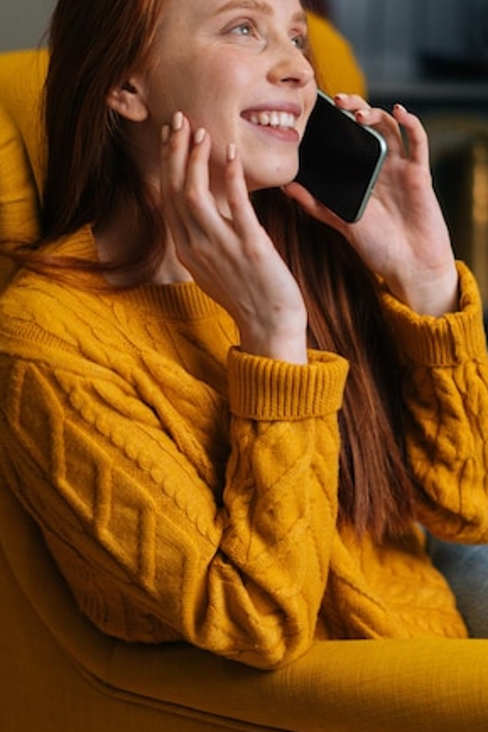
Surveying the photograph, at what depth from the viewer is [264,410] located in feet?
3.86

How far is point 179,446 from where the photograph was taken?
3.98 ft

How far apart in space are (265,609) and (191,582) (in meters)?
0.07

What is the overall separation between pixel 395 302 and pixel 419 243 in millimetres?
66

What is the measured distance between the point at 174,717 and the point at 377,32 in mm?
2523

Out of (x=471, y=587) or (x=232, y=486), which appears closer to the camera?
(x=232, y=486)

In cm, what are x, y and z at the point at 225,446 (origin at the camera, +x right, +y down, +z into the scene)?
(-2, 7, 126)

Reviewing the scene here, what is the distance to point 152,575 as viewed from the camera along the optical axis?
3.81 feet

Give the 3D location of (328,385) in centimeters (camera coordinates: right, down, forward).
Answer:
(7, 2, 120)

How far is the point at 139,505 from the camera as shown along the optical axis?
115 centimetres

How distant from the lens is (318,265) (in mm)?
1495

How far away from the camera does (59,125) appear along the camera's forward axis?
1.32m

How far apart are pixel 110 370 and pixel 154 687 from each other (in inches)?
11.3

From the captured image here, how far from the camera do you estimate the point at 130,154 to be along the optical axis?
134 cm

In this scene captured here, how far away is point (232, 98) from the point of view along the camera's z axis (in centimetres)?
124

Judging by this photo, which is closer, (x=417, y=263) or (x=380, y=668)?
(x=380, y=668)

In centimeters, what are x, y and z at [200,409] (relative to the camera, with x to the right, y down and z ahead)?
(-4, 4, 125)

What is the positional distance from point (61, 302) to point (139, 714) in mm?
376

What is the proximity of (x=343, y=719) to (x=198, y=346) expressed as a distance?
1.17 ft

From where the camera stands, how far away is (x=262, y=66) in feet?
4.11
